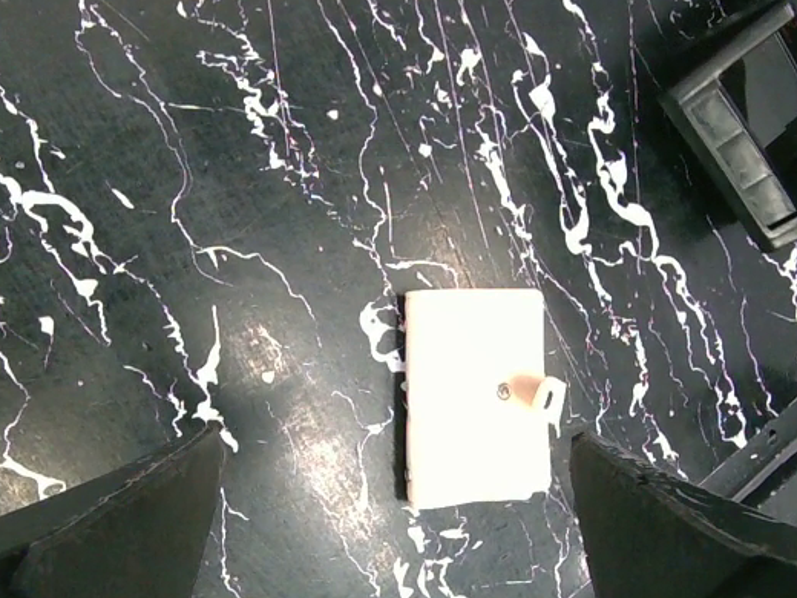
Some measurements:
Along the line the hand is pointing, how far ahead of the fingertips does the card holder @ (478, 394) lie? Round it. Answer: Approximately 0.10m.
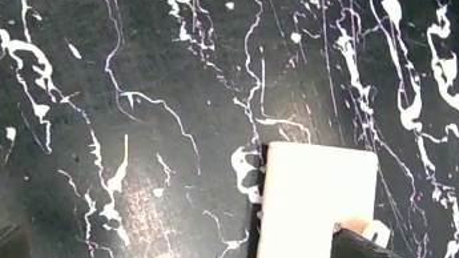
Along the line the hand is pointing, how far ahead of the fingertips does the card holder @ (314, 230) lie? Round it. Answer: Approximately 0.10m.
